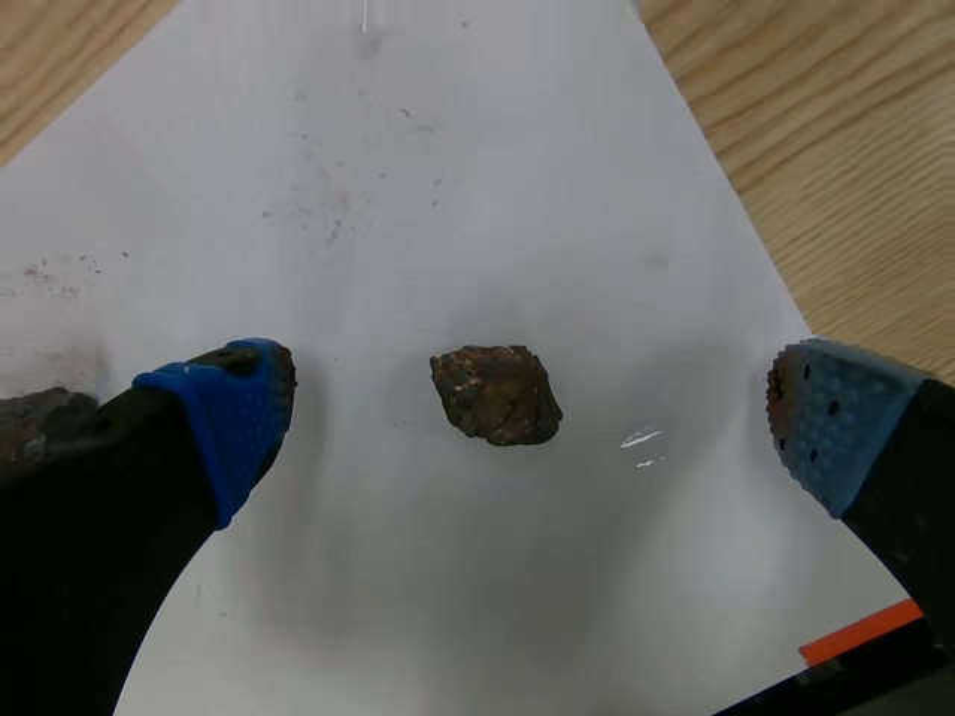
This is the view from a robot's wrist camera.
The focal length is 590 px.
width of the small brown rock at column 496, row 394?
~2.2 cm
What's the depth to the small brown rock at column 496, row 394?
~10.8 cm
